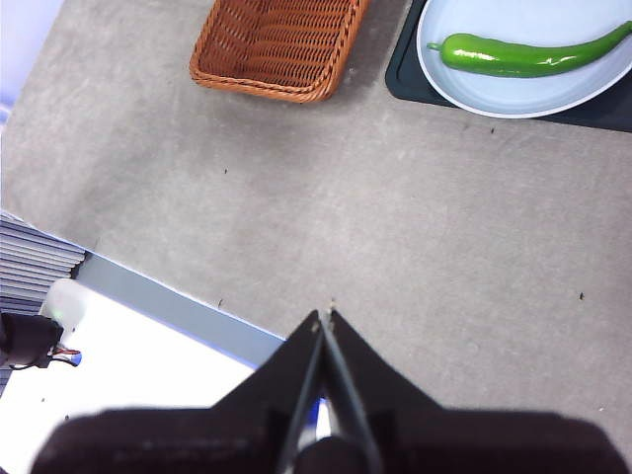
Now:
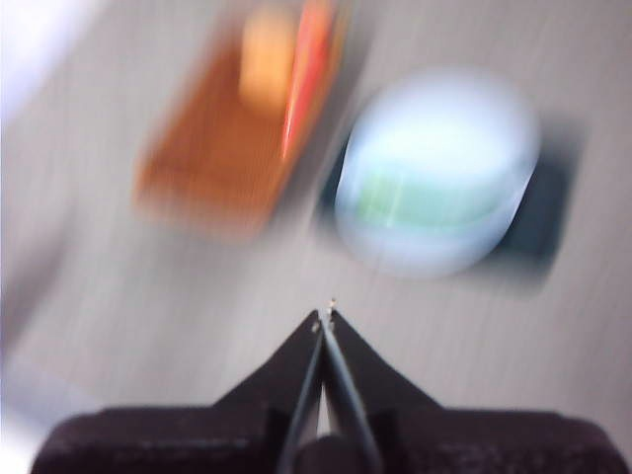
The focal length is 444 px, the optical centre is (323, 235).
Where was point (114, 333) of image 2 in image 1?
[196, 225]
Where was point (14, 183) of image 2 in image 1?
[83, 81]
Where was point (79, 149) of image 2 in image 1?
[137, 38]
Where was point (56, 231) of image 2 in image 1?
[129, 128]
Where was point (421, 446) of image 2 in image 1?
on the gripper
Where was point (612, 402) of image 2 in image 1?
out of view
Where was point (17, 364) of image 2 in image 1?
[115, 257]
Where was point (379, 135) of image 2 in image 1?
out of view
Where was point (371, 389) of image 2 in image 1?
on the gripper
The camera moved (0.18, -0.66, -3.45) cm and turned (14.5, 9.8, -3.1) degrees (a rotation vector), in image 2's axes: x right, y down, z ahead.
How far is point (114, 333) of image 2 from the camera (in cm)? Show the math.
Match in image 1: (196, 225)
Lens distortion: small
With the camera's turn undone = (196, 225) rotated by (-14.5, -9.8, 3.1) degrees = (101, 333)
Parallax in x = 101 − 114 = -13 px
Pixels from centre = 101 − 323 = -222 px
Depth = (focal length × move right − pixels from centre × move ahead) / parallax = (444 × 0.18 − (-222) × (-3.45)) / (-13) = (79.92 − 765.9) / (-13) = -685.98 / (-13) = 52.8 cm
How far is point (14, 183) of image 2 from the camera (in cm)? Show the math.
Match in image 1: (83, 81)
Lens distortion: small
With the camera's turn undone = (83, 81) rotated by (-14.5, -9.8, 3.1) degrees = (-1, 174)
Parallax in x = -1 − 14 = -15 px
Pixels from centre = -1 − 323 = -324 px
Depth = (focal length × move right − pixels from centre × move ahead) / parallax = (444 × 0.18 − (-324) × (-3.45)) / (-15) = (79.92 − 1117.8) / (-15) = -1037.88 / (-15) = 69.2 cm
